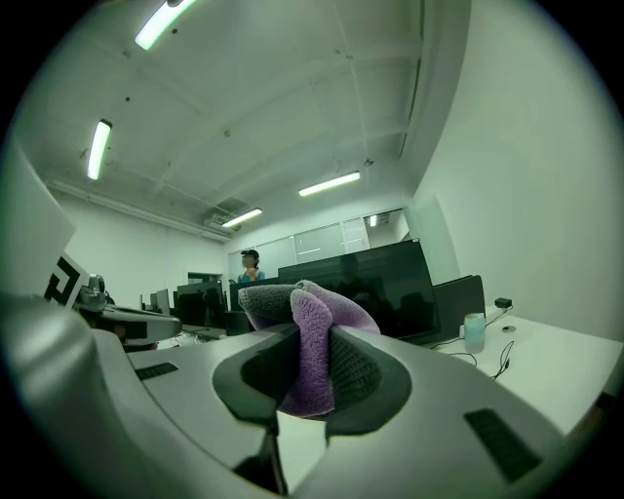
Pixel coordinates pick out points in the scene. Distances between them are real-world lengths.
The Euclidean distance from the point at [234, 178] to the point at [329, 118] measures 2.5 m.
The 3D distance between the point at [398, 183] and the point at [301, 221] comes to 2.6 m.
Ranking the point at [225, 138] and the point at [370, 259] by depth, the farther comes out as the point at [225, 138].
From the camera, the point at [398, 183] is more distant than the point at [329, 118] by 0.9 m.
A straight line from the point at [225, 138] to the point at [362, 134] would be 2.6 m long.
